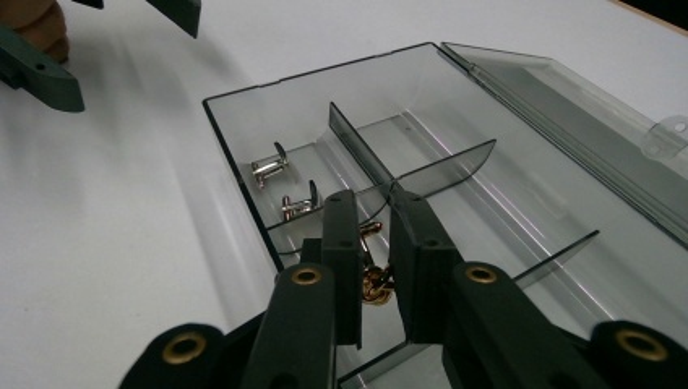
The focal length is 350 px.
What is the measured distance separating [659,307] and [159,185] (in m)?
0.22

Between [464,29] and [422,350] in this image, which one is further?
[464,29]

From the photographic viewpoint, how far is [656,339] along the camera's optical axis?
54 mm

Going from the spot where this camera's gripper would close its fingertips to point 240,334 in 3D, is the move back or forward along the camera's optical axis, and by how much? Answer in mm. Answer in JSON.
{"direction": "back", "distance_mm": 48}

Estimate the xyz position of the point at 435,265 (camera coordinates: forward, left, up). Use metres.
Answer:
(0.075, -0.020, -0.015)

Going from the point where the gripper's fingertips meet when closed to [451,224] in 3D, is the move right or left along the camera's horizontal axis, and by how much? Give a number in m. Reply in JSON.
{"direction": "right", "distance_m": 0.042}

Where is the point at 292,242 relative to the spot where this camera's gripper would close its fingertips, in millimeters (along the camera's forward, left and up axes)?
(38, 30, -12)

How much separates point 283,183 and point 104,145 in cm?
10.3

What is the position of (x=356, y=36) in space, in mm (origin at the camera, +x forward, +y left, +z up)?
(274, -11, 125)

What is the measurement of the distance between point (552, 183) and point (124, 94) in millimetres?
242

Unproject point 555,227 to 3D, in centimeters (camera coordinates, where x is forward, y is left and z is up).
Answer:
(15.8, -9.6, -1.4)

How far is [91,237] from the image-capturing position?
155 millimetres

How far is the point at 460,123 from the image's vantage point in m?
0.19

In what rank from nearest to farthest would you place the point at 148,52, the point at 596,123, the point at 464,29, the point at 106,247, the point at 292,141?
1. the point at 106,247
2. the point at 292,141
3. the point at 596,123
4. the point at 148,52
5. the point at 464,29

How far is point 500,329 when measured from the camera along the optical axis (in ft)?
0.18

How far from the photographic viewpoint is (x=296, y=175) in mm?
180

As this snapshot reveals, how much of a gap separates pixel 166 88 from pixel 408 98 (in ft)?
0.50

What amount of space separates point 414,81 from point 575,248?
11.6cm

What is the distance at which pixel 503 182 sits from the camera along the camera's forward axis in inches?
6.93

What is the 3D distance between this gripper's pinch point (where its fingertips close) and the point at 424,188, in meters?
0.06

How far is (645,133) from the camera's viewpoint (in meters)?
0.22

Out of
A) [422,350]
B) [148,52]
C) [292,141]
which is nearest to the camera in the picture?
[422,350]

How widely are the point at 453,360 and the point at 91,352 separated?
0.13 metres

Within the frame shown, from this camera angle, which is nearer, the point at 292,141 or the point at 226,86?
the point at 292,141

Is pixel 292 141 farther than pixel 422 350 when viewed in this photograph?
Yes

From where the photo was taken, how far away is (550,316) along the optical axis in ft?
0.46

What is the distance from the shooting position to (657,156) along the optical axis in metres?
0.20
